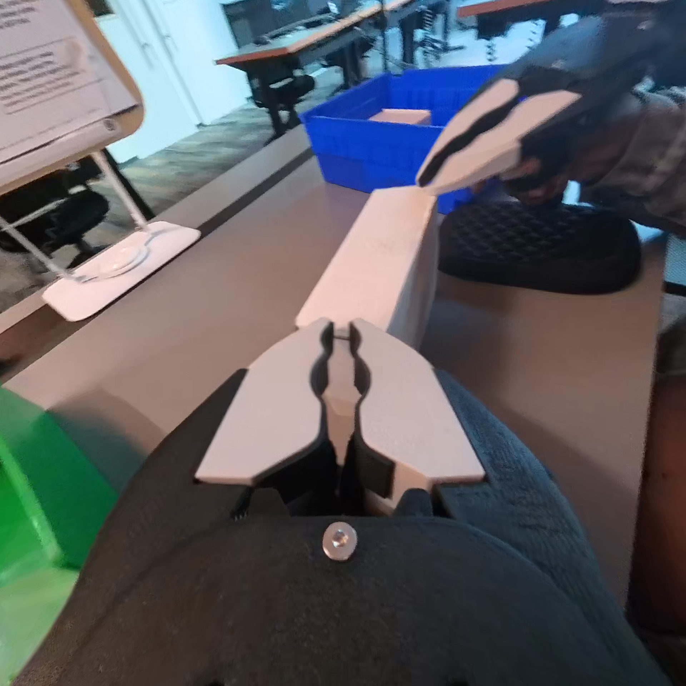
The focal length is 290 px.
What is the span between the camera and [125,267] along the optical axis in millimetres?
449

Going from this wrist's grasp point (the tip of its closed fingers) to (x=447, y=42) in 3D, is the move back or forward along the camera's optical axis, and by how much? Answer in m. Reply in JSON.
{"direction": "forward", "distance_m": 3.759}

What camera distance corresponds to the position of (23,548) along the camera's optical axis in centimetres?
21.6

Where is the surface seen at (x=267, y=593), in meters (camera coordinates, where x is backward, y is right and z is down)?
(-0.043, -0.011, 0.038)

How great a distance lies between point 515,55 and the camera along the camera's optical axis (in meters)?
2.560

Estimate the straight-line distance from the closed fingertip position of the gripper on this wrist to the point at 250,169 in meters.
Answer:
0.658

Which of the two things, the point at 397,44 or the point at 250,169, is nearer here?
the point at 250,169

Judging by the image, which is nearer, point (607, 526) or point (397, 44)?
point (607, 526)

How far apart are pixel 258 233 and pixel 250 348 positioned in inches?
9.32

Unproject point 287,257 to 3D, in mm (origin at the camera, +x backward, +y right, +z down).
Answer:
(-394, -76, -118)

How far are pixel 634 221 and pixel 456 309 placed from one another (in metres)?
0.170

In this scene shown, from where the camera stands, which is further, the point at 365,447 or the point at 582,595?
the point at 365,447

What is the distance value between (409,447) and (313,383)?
36mm

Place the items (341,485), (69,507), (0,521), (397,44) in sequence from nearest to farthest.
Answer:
(69,507) < (341,485) < (0,521) < (397,44)

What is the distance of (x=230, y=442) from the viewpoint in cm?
7.1

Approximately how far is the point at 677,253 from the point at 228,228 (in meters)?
0.598

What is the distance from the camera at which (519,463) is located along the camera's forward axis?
6.6 cm

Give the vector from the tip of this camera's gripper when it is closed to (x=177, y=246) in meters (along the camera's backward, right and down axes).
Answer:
(-0.325, -0.268, -0.147)

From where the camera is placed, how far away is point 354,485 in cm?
19.1

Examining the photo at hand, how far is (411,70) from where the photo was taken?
47.7 cm

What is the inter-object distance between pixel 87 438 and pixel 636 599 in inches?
16.40

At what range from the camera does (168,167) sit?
3364 mm

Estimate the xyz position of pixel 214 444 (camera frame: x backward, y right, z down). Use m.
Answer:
(-0.071, -0.031, 0.025)

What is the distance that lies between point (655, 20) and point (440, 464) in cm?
28.4

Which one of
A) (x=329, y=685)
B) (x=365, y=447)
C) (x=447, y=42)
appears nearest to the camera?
(x=329, y=685)

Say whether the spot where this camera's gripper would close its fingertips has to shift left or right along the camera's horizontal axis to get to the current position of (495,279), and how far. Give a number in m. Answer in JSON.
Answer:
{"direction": "right", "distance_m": 0.151}

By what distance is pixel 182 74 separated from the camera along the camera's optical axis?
381.4 cm
